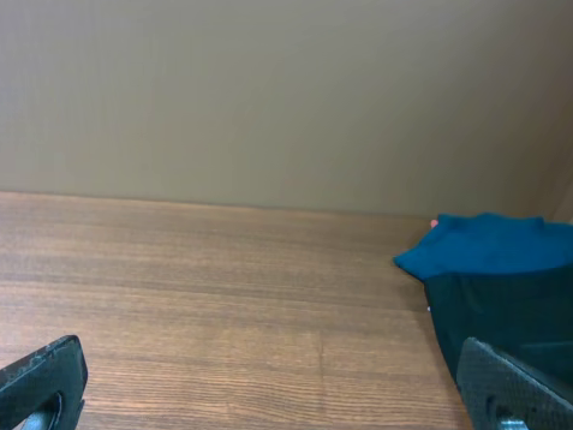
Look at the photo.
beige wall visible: Yes.
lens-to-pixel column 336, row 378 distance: 32.9 centimetres.
